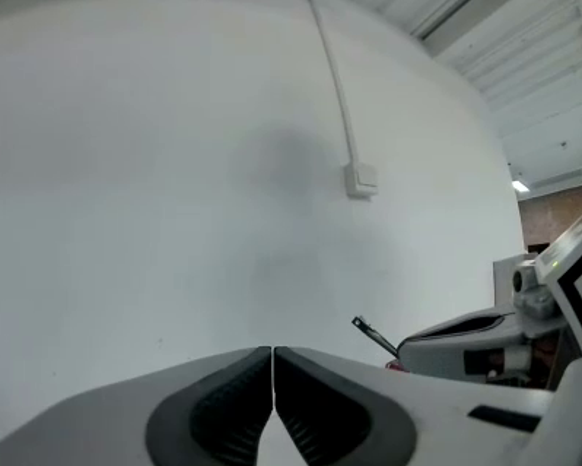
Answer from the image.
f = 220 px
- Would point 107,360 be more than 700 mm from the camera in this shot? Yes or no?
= No
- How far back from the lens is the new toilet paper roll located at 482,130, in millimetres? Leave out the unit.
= Not in frame
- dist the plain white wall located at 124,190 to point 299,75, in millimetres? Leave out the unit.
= 592
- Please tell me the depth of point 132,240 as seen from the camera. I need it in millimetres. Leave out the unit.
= 366
